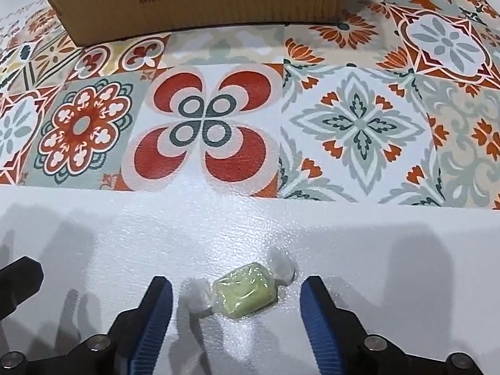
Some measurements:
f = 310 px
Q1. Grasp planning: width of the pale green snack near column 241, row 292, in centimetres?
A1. 2.0

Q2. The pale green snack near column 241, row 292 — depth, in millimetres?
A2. 129

